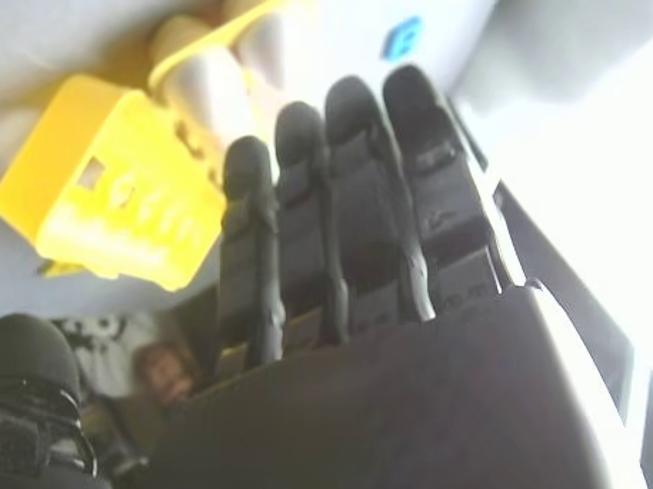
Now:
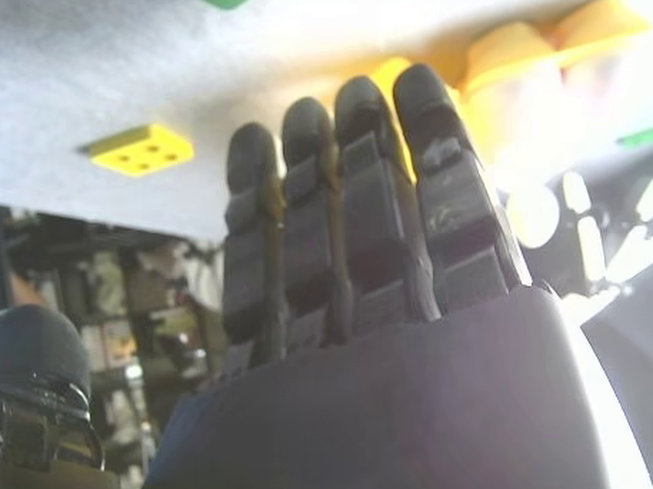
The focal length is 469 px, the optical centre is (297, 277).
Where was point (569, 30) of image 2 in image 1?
[227, 9]
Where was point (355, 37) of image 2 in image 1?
[9, 63]
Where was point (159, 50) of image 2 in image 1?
out of view
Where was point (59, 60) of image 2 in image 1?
out of view
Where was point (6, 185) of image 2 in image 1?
out of view
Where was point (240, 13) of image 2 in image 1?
out of view
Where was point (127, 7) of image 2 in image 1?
out of view
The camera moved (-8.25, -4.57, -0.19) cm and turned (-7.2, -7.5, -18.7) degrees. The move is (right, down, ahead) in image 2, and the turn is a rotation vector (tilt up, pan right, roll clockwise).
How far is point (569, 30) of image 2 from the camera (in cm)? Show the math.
Same point in image 1: (227, 9)
Lens distortion: small
With the camera's turn undone = (227, 9) rotated by (7.2, 7.5, 18.7) degrees = (392, -74)
Disparity in x = 392 - 569 = -177 px
Pixels from centre = 392 - 297 = 95 px
Depth = (focal length * move right - pixels from centre * move ahead) / disparity = (469 * (-8.25) - 95 * (-0.19)) / (-177) = (-3869.25 - (-18.05)) / (-177) = -3851.2 / (-177) = 21.8 cm
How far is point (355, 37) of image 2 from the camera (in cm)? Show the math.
Same point in image 1: (9, 63)
Lens distortion: small
With the camera's turn undone = (9, 63) rotated by (7.2, 7.5, 18.7) degrees = (160, -71)
Disparity in x = 160 - 355 = -195 px
Pixels from centre = 160 - 297 = -137 px
Depth = (focal length * move right - pixels from centre * move ahead) / disparity = (469 * (-8.25) - (-137) * (-0.19)) / (-195) = (-3869.25 - 26.03) / (-195) = -3895.28 / (-195) = 20.0 cm
